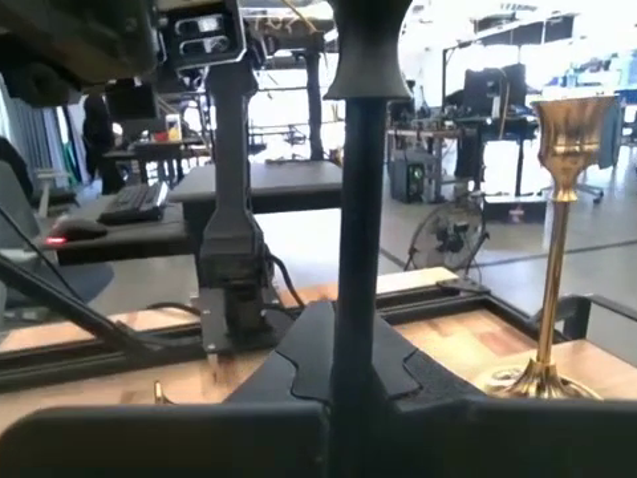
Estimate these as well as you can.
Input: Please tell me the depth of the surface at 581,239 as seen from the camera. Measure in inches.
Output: 136.7 inches
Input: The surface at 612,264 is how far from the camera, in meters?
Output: 2.979 meters
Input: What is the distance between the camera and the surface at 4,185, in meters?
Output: 1.952 meters
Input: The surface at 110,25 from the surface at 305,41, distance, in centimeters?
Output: 122.8 centimeters
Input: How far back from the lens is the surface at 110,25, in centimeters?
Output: 16.3 centimeters
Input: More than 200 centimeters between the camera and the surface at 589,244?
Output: Yep
